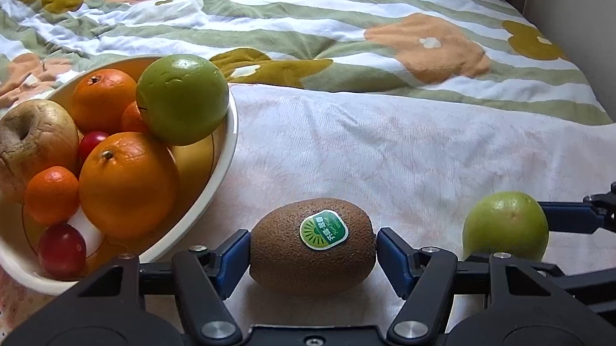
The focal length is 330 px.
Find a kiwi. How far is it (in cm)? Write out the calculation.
Location: (310, 247)
Endpoints: (250, 246), (374, 246)
Apparent size = 374 - 250 = 124 px
Real size ~ 5.5 cm
Distance = focal length * real size / apparent size = 330 * 5.5 / 124 = 14.6 cm
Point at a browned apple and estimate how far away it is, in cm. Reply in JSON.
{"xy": [35, 137], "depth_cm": 14.2}
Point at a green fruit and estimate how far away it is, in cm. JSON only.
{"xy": [181, 91], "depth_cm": 15.8}
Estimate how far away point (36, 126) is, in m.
0.14
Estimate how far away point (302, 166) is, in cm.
20.9
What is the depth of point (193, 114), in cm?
16.4
